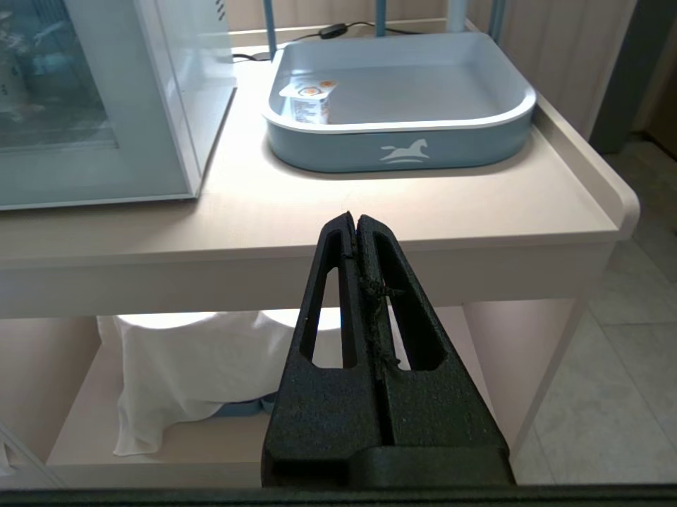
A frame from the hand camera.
**Question:** Camera-to-point (659, 351) range?
**Answer:** approximately 142.5 centimeters

**Question:** Which of point (456, 21) and point (589, 91) is at the front, depth-wise?
**Answer:** point (456, 21)

**Question:** What's the range from the camera to point (16, 158)?
**Answer:** approximately 46.1 centimeters

**Question:** Tell me the distance from the viewpoint to point (46, 228).
**Answer:** approximately 48.8 centimeters

**Question:** Range to point (82, 338)?
**Answer:** approximately 91.4 centimeters

**Question:** Find the distance between point (661, 142) and the camera.
**Answer:** approximately 227.4 centimeters

